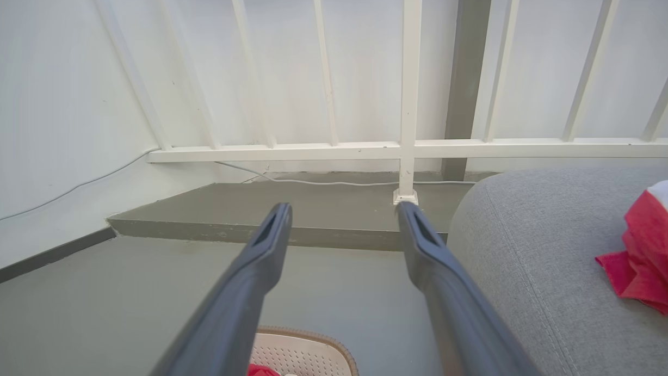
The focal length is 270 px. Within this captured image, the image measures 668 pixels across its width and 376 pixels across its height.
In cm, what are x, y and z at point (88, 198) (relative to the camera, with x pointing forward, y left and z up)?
(83.3, 79.0, -3.3)

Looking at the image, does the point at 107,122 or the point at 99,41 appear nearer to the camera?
the point at 99,41

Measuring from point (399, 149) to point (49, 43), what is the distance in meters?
0.944

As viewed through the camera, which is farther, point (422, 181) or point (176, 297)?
point (422, 181)

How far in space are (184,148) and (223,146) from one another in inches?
5.87

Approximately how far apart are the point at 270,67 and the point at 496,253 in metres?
0.868

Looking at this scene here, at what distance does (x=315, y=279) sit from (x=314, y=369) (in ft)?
0.821

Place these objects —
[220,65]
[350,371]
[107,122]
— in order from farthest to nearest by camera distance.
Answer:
[220,65] → [107,122] → [350,371]

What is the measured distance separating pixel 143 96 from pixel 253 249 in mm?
936

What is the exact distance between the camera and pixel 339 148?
741mm

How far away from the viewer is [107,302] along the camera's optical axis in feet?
2.257

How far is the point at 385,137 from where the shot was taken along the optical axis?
957mm

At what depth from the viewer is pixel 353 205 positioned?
2.668 ft

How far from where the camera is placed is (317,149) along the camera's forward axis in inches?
29.62

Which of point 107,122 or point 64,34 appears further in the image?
point 107,122

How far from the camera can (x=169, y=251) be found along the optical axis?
0.832 m

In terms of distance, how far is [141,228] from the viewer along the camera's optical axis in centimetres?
88.9

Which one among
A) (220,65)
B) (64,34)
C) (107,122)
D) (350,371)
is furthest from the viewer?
(220,65)

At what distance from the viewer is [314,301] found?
24.70 inches

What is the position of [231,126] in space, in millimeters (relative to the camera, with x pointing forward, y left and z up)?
(1038, 400, 240)

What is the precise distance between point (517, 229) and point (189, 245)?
2.865 feet

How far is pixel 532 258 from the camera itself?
0.911 ft

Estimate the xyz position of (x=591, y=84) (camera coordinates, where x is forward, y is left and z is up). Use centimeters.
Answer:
(55.8, -56.6, 22.9)
